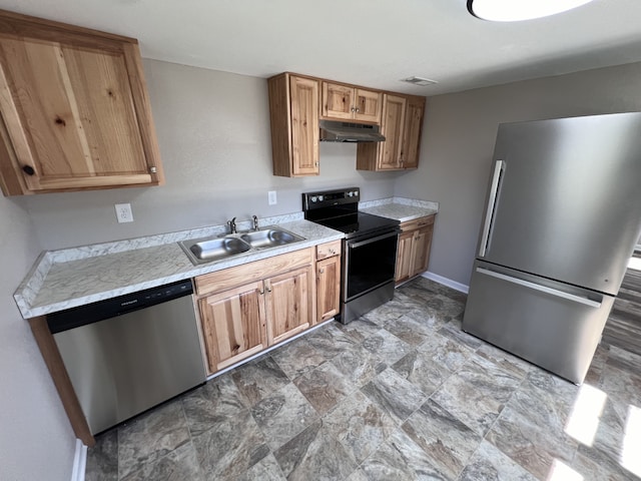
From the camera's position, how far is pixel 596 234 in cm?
169

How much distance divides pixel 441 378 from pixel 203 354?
1.78 meters

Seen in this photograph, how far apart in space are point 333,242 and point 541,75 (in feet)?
7.44

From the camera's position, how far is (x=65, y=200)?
1663mm

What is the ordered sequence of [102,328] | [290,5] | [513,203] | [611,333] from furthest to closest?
[611,333] > [513,203] > [102,328] > [290,5]

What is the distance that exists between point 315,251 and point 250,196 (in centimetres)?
79

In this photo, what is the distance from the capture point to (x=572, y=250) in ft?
5.86

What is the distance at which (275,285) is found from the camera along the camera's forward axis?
208 cm

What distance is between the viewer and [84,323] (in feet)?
4.48

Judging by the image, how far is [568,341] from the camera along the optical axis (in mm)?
1921

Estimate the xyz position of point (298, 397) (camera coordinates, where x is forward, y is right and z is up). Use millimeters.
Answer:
(1852, -153, -1111)

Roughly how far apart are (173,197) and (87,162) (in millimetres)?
621

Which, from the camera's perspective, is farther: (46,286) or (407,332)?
(407,332)

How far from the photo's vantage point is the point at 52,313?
4.20 feet

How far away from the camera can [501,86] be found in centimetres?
252

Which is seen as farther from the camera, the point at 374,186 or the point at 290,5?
the point at 374,186

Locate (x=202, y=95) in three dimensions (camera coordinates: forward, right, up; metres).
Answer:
(1.99, -0.89, 1.10)

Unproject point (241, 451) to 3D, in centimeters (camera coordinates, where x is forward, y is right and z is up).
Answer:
(152, -46, -122)

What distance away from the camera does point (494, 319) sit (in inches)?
89.6

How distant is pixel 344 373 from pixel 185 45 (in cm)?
246

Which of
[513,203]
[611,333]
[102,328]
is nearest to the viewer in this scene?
[102,328]

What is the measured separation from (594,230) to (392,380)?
5.56 ft

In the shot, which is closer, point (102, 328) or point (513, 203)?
point (102, 328)
